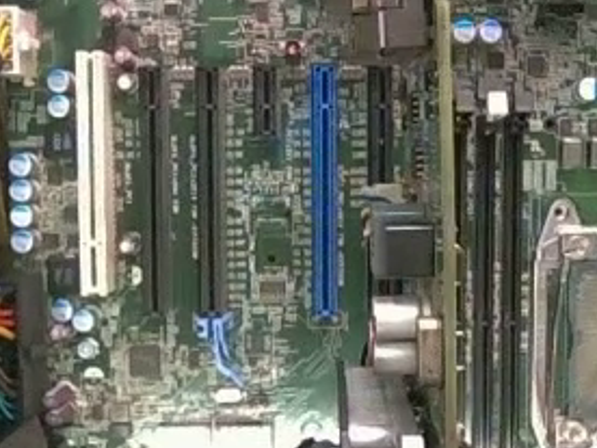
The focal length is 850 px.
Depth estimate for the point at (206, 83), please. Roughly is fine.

30 centimetres

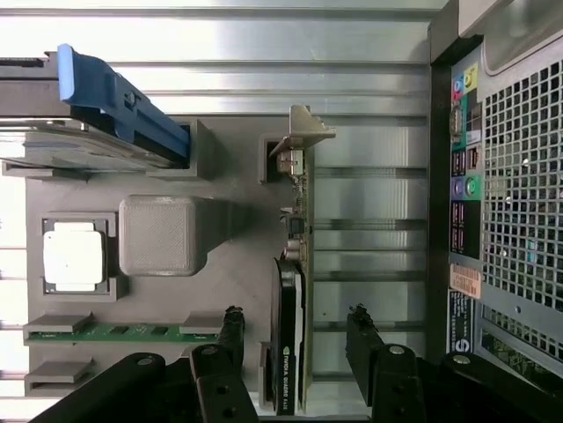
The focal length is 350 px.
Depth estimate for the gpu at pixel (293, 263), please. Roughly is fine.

19 centimetres

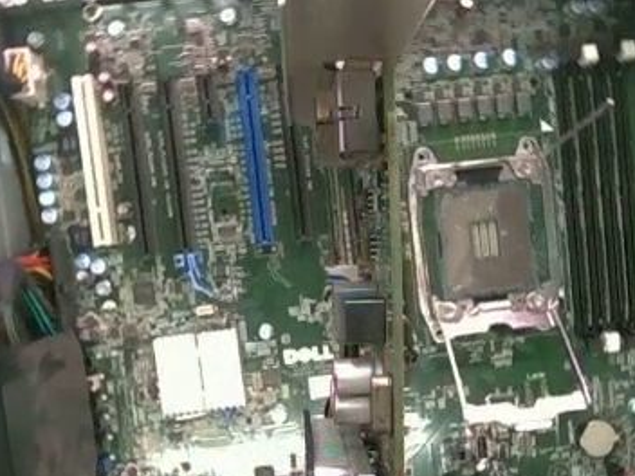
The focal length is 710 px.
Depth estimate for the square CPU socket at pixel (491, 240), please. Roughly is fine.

38 centimetres

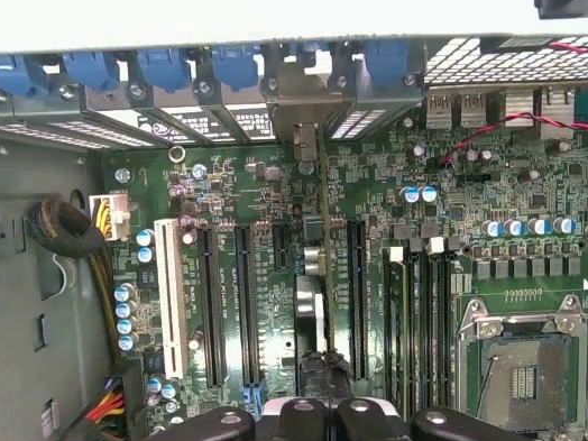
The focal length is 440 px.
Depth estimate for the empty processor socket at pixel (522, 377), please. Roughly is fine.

25 centimetres

